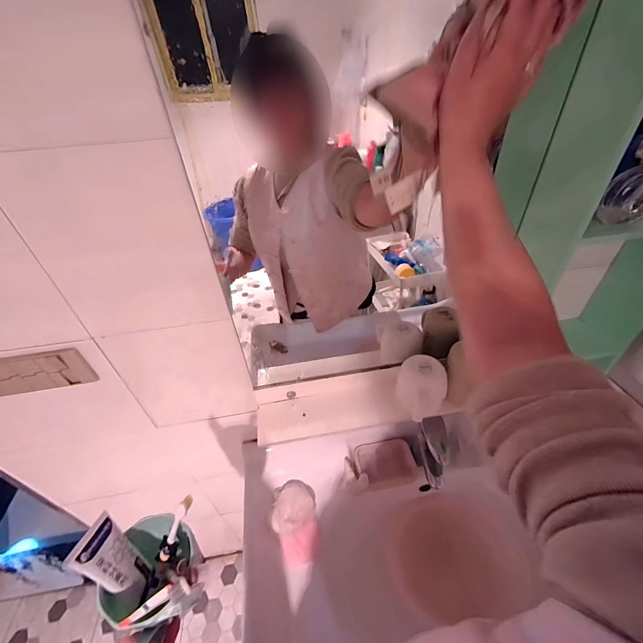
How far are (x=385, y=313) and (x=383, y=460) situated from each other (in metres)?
0.517

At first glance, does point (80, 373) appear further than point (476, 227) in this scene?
Yes

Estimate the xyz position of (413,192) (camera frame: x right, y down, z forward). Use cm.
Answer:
(11.1, -15.6, 37.6)

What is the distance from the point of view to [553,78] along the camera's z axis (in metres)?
0.374

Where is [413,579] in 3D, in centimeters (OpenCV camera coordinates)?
(19.2, 53.6, 64.5)

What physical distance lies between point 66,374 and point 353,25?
75.78 inches

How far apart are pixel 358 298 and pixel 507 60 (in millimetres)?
834

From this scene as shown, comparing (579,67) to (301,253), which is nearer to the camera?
(579,67)

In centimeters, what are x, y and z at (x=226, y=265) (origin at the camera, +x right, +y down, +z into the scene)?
(-23.5, -13.8, 76.4)

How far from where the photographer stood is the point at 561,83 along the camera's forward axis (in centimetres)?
36.6

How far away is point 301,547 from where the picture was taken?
61.9cm

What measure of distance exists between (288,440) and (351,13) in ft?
6.281

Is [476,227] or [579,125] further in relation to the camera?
[579,125]

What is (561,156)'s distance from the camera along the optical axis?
383mm

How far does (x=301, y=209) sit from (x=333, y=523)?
739 millimetres

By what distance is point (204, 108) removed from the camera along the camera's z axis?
3.601 ft

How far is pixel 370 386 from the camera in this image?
62.9cm

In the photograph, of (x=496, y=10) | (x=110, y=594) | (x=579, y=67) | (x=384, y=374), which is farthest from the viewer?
(x=384, y=374)

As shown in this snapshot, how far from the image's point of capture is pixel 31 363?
480mm

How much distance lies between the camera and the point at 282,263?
0.925m

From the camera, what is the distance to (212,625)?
1.075 meters

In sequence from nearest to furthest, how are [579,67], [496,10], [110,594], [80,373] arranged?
1. [496,10]
2. [110,594]
3. [579,67]
4. [80,373]

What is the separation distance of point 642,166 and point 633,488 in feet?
1.313
